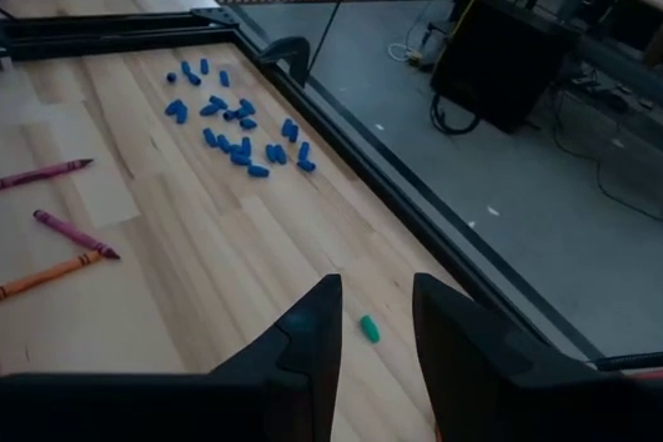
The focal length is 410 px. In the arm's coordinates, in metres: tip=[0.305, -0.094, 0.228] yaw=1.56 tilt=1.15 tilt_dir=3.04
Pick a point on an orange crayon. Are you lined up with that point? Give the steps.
Orange crayon: pixel (25, 284)
Spot straight below the gripper: below the picture
Gap right in the picture ≈ -0.219 m
Gap up in the picture ≈ 0.126 m
Picture right, in the arm's axes = (cos(yaw), sin(yaw)) = (cos(1.56), sin(1.56)) = (0.011, 1.000)
Picture up, in the arm's axes = (-sin(yaw), cos(yaw)) = (-1.000, 0.011)
Move = gap right * picture right + gap up * picture up = -0.219 * (0.011, 1.000) + 0.126 * (-1.000, 0.011) = (-0.128, -0.218) m
Goal = tip + move = (0.305, -0.094) + (-0.128, -0.218) = (0.177, -0.312) m
Distance to move = sqrt((-0.128)^2 + (-0.218)^2) = 0.253 m
Lined up (within 0.02 m)? 0.253 >= 0.02, so no
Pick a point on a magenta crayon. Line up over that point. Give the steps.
Magenta crayon: pixel (45, 217)
Spot straight below the gripper: below the picture
Gap right in the picture ≈ -0.236 m
Gap up in the picture ≈ 0.193 m
Picture right, in the arm's axes = (cos(yaw), sin(yaw)) = (cos(1.56), sin(1.56)) = (0.011, 1.000)
Picture up, in the arm's axes = (-sin(yaw), cos(yaw)) = (-1.000, 0.011)
Move = gap right * picture right + gap up * picture up = -0.236 * (0.011, 1.000) + 0.193 * (-1.000, 0.011) = (-0.196, -0.234) m
Goal = tip + move = (0.305, -0.094) + (-0.196, -0.234) = (0.109, -0.328) m
Distance to move = sqrt((-0.196)^2 + (-0.234)^2) = 0.305 m
Lined up already (within 0.02 m)? 0.305 >= 0.02, so no
